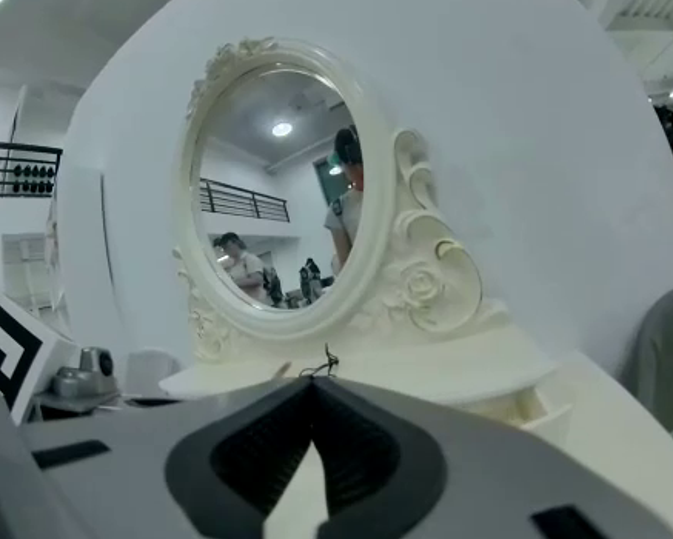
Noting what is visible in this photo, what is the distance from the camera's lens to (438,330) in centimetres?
33.5

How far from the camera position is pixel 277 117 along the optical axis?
437 mm

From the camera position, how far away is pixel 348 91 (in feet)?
1.09

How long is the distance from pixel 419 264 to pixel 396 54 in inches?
14.91

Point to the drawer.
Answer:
(539, 411)

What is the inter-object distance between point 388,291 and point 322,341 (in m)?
0.15

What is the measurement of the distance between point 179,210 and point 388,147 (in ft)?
1.73

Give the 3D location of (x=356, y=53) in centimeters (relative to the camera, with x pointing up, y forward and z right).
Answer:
(41.1, 34.2, 4.6)

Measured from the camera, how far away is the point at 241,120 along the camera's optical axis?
1.540 feet

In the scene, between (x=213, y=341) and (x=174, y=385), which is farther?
(x=213, y=341)

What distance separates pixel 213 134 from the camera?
500 millimetres

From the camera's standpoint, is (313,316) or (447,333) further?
(313,316)

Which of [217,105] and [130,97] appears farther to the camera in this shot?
[130,97]

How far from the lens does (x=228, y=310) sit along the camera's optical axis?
47.4 cm

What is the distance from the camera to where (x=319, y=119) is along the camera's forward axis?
0.40 m

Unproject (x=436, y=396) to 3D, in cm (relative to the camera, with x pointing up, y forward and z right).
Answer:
(-13.3, 22.1, 10.6)

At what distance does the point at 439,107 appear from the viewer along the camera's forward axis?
1.046 ft

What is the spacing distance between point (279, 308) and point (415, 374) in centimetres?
29.4
